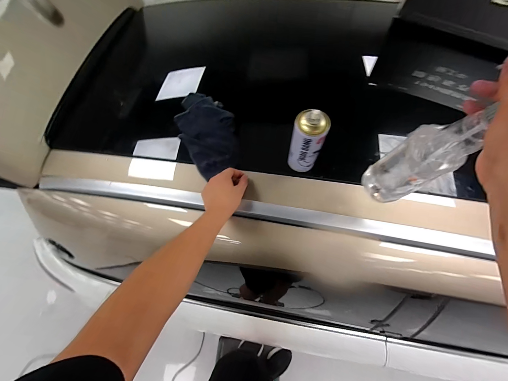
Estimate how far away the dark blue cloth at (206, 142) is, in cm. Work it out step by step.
Opposite edges: (189, 93), (231, 167)
True size ≈ 23.4 cm
Size in pixels = √((231 - 189)² + (167 - 93)²) = 85 px
Focal length ≈ 220 px
Depth = focal length · true size / size in pixels = 220 · 23.4 / 85 = 60.6 cm
